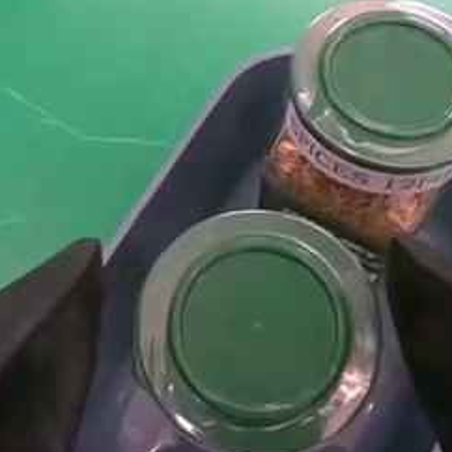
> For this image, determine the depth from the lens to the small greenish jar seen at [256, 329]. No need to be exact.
11cm
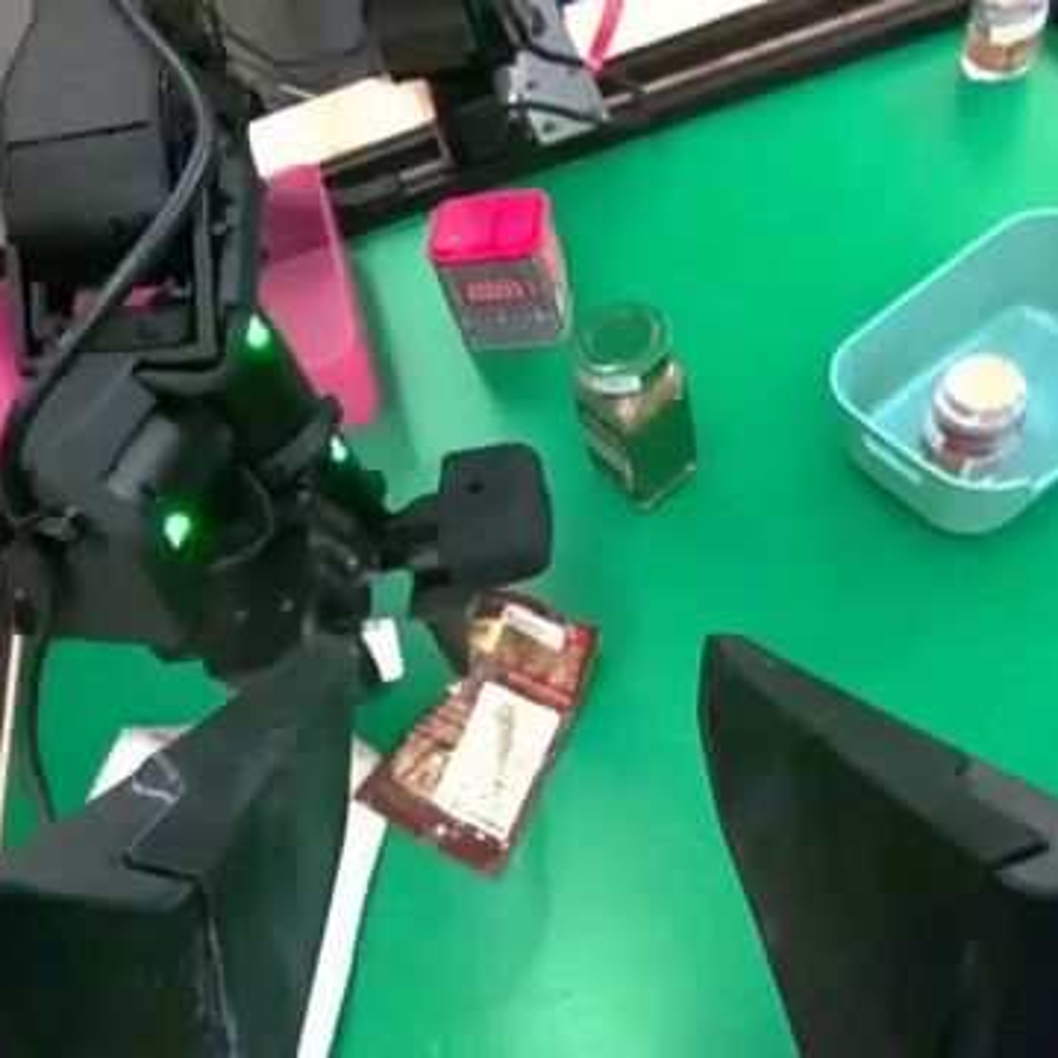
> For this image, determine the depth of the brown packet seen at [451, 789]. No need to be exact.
43cm
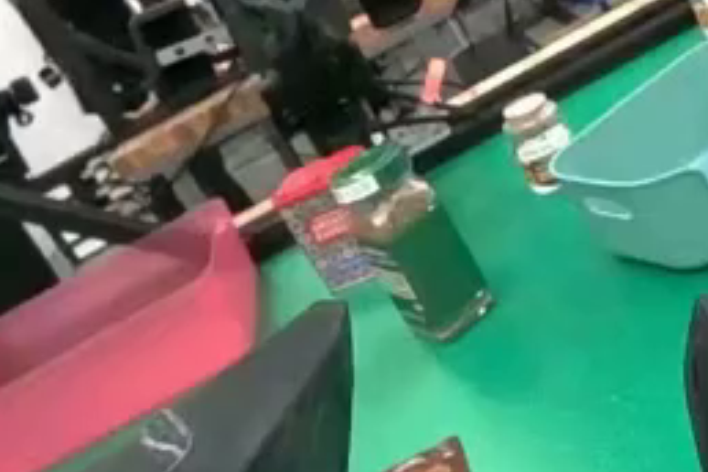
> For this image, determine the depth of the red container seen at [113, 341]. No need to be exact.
58cm
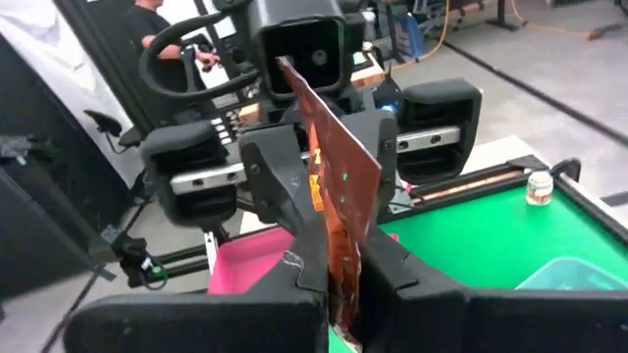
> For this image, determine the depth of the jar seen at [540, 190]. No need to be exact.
62cm
